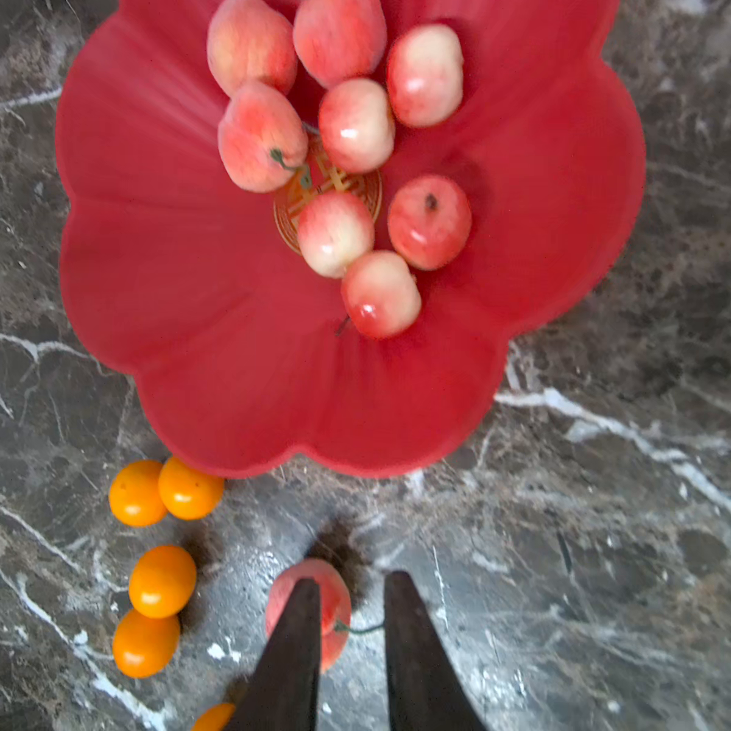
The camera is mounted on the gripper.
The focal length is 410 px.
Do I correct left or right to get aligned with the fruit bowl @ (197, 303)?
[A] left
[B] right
[A] left
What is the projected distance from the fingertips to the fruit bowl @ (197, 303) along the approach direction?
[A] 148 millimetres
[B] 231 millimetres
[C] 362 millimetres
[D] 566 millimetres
[A] 148 millimetres
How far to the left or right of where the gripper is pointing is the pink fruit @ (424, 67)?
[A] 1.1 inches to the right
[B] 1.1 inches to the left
[A] 1.1 inches to the right
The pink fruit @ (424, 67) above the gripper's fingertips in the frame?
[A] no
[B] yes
[B] yes
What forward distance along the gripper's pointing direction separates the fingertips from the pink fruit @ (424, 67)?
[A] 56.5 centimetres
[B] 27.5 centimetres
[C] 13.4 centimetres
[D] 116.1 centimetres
[C] 13.4 centimetres
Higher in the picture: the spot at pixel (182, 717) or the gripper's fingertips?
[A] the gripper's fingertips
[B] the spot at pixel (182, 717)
[A] the gripper's fingertips
